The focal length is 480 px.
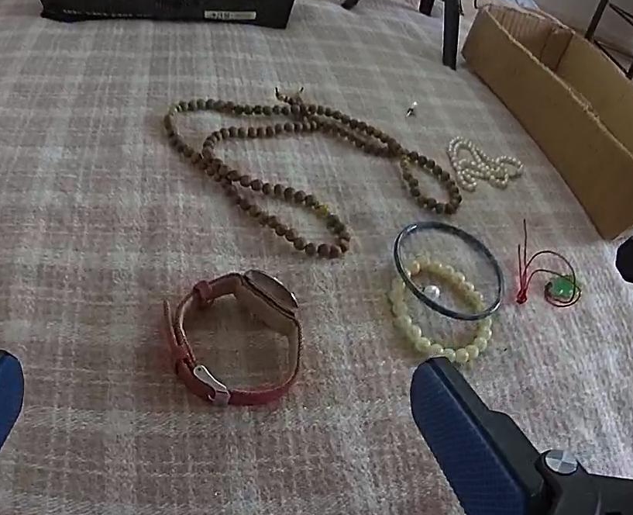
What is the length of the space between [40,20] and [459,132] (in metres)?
0.37

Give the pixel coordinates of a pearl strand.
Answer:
(480, 167)

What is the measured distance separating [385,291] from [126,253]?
132mm

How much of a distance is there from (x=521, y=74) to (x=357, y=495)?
0.36m

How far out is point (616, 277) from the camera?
30.6 cm

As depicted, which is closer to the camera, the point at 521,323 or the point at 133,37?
the point at 521,323

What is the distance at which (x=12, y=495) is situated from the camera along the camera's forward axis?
0.14m

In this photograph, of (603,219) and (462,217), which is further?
(603,219)

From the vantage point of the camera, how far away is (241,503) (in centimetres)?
16.8

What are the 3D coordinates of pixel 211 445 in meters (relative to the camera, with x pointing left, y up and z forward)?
(0.039, -0.076, 0.179)

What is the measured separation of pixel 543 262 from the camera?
29.2 cm

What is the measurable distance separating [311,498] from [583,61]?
1.756 ft

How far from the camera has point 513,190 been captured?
0.33 meters

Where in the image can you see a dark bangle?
(404,261)

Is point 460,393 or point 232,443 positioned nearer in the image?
point 460,393

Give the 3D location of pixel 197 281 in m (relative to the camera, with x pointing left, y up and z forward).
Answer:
(0.055, -0.011, 0.220)

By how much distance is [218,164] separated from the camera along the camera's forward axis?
26.0 cm

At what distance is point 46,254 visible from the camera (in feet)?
0.67

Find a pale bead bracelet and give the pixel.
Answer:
(434,345)

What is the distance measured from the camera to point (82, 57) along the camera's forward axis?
1.008 feet

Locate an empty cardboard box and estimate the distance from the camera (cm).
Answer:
(581,137), 32.5 cm

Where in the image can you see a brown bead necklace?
(329, 242)

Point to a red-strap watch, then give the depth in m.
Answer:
[270, 292], 0.207 m
